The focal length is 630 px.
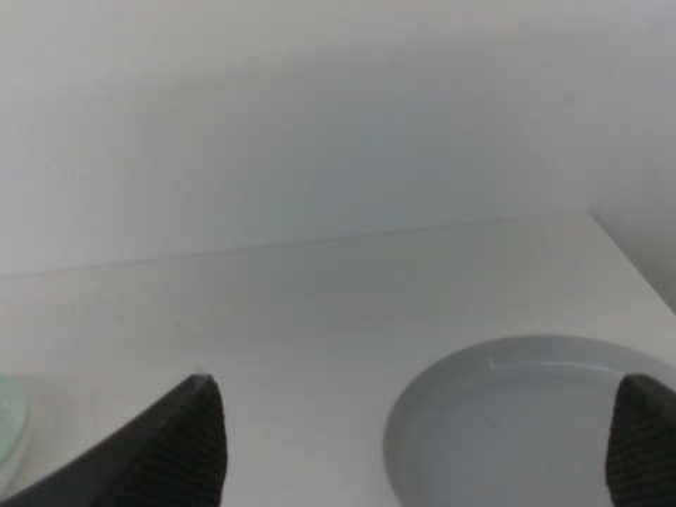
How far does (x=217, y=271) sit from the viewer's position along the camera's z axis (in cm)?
62.5

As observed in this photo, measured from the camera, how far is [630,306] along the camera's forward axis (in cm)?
46.9

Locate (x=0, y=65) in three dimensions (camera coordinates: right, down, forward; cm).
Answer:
(-29.8, -16.7, 58.4)

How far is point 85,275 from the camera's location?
653 mm

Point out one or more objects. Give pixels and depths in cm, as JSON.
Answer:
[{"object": "grey bowl", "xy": [551, 421], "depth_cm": 37.3}]

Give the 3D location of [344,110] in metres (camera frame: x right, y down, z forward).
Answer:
(0.006, -0.134, 0.596)

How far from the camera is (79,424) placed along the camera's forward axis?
17.19 inches

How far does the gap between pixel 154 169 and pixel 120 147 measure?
3.6cm

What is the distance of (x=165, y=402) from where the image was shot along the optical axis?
10.5cm

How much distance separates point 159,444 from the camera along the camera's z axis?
0.092m

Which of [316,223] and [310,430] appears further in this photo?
[316,223]

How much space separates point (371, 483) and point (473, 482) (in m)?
0.056

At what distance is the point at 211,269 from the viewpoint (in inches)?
24.79

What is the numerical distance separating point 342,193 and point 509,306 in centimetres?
21.2

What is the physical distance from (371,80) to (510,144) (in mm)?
148

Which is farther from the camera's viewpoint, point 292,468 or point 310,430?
point 310,430

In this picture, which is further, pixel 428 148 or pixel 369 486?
pixel 428 148

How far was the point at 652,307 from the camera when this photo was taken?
1.526 feet
